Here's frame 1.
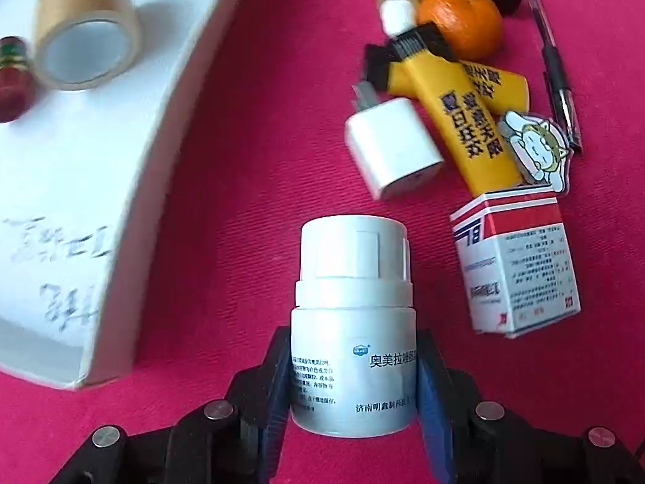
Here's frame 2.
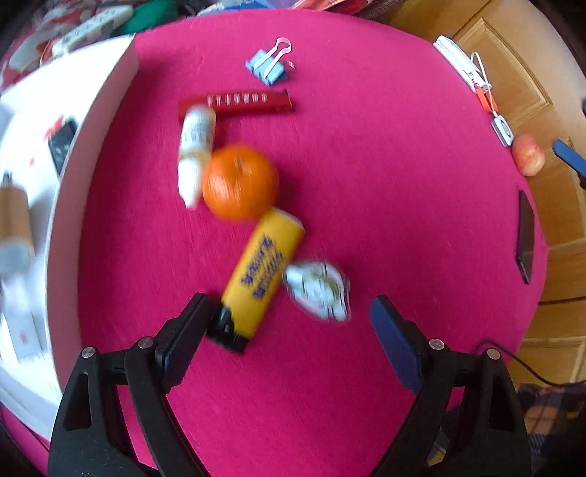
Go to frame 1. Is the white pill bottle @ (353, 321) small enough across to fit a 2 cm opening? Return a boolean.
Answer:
false
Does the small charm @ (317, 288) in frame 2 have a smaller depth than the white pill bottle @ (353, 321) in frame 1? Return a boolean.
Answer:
false
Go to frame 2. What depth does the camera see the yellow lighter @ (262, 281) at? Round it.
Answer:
11 cm
